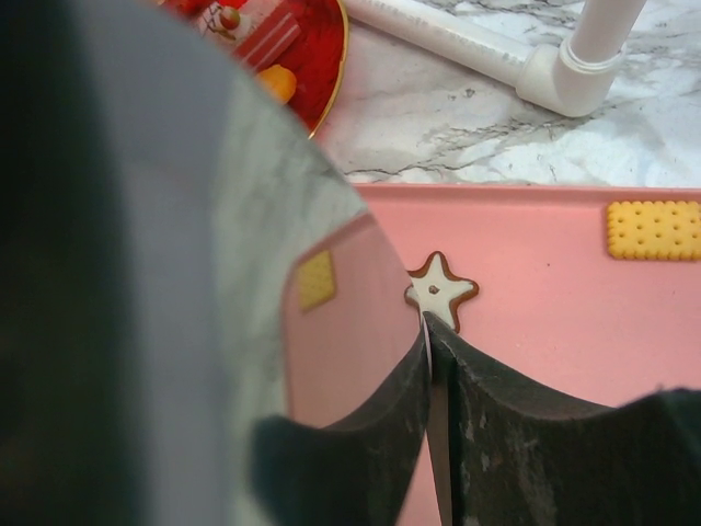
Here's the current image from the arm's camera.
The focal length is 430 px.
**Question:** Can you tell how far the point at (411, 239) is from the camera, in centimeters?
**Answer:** approximately 26.8 centimeters

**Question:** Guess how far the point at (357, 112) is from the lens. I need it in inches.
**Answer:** approximately 12.3 inches

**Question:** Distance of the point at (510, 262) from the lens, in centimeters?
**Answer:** approximately 25.0 centimeters

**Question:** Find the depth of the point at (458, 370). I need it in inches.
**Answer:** approximately 3.7 inches

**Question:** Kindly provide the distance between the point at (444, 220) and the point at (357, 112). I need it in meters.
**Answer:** approximately 0.109 meters

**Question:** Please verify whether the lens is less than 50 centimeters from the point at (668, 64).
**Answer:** yes

